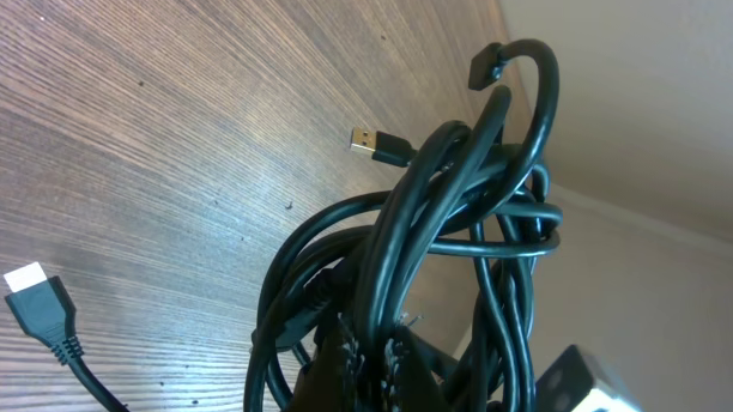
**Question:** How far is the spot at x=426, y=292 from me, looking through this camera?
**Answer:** 66.7 cm

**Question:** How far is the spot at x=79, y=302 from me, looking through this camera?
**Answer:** 26.7 cm

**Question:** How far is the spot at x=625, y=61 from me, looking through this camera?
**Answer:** 48.0 cm

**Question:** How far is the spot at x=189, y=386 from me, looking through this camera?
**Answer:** 36.6 cm

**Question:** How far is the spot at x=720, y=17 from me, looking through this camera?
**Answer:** 36.6 cm

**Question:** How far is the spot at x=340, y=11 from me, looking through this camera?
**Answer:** 33.4 cm

